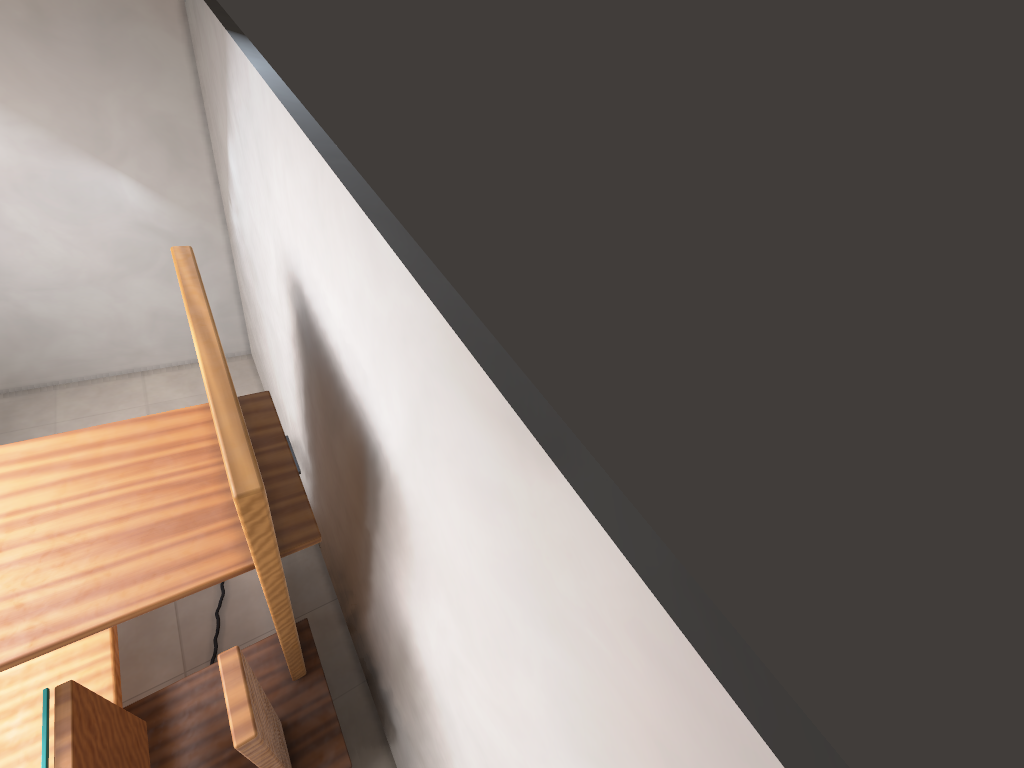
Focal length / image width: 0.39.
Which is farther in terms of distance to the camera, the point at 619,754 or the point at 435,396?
the point at 435,396

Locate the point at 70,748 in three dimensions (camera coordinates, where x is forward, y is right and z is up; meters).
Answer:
(0.892, -0.926, -0.764)

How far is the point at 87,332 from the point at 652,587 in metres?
3.740

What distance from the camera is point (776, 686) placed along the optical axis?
0.352m

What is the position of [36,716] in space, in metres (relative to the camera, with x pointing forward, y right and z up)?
(1.276, -1.426, -0.997)

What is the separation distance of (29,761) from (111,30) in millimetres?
2835

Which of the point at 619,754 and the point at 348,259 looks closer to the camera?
the point at 619,754

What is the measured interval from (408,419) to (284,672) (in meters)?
1.491

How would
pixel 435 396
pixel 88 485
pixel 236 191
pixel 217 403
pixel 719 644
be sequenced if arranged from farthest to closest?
pixel 236 191, pixel 88 485, pixel 217 403, pixel 435 396, pixel 719 644

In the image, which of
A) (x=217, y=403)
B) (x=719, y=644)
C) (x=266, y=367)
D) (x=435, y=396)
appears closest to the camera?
(x=719, y=644)

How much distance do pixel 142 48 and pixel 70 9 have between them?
0.242m

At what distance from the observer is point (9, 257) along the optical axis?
7.525 ft

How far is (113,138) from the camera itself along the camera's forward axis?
2197mm

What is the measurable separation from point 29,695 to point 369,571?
1051 millimetres

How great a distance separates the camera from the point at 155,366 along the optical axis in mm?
3130

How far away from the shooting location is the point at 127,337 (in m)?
2.890

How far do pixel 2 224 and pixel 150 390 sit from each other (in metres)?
1.193

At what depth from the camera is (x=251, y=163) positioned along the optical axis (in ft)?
5.025

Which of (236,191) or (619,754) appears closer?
(619,754)

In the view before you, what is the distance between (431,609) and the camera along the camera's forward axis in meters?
0.952

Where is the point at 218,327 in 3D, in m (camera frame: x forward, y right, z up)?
(3.185, -2.196, 0.423)

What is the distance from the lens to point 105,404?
9.342 ft

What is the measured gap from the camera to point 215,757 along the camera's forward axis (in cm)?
142.4
